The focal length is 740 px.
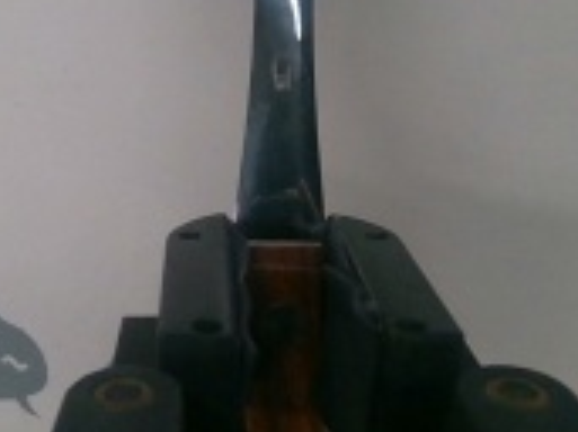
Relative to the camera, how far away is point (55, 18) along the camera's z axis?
141mm

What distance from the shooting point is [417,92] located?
0.132 meters

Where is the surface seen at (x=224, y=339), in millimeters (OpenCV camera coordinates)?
(-6, 12, 71)

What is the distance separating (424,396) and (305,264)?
22 millimetres

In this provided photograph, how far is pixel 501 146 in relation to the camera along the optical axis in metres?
0.130

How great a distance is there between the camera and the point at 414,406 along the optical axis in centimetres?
7.2

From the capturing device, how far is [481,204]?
0.430ft

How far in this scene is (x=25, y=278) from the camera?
14.3cm

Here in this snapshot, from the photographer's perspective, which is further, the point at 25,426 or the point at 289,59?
the point at 25,426

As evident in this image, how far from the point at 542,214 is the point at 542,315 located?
0.017 metres

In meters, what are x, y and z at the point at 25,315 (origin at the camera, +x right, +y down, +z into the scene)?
(-0.053, 0.020, 0.144)

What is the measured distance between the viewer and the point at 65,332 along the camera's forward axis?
14.2 cm

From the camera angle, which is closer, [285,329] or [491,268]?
[285,329]

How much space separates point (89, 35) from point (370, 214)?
2.51 inches

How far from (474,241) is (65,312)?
0.079m

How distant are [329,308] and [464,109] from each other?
5.9 centimetres

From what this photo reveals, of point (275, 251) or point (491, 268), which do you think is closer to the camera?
point (275, 251)

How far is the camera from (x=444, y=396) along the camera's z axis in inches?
2.83

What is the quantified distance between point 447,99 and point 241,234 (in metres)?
0.057

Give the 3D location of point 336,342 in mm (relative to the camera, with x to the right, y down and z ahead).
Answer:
(5, 14, 82)

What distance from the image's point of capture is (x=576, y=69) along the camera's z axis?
128 millimetres
